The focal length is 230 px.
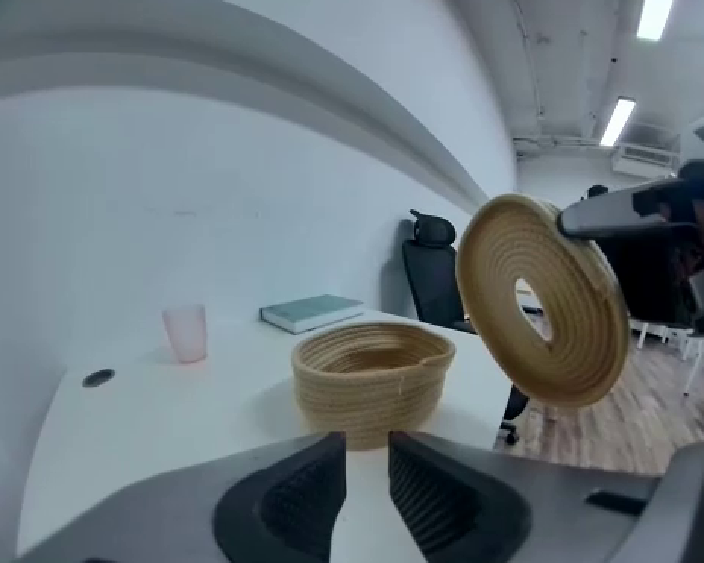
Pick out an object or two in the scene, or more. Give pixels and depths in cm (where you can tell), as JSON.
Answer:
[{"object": "basket", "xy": [374, 369]}, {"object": "lid", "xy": [542, 298], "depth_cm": 18.1}]

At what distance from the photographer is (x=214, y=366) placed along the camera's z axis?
35.7cm

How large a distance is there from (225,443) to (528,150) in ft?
16.987

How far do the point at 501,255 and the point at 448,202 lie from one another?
1509 mm

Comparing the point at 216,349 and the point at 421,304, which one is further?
the point at 421,304

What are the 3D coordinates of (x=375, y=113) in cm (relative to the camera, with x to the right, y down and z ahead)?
(8.2, -65.8, 80.3)

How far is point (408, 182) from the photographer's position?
1.125 m

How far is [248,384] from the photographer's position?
31.1cm

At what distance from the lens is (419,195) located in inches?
47.80

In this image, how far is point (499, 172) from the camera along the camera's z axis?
2196 millimetres

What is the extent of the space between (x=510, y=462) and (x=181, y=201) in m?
0.643

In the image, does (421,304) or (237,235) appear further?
(421,304)

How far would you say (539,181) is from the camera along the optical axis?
3.321 meters

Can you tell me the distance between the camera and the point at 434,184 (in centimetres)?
134.6

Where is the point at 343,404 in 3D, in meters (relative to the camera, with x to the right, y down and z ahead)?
(-0.009, 0.110, 0.186)

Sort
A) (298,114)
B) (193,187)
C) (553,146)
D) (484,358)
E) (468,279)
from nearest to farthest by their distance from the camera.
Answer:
(468,279), (484,358), (193,187), (298,114), (553,146)

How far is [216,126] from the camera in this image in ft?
1.567

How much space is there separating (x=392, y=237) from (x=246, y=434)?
98.2 cm
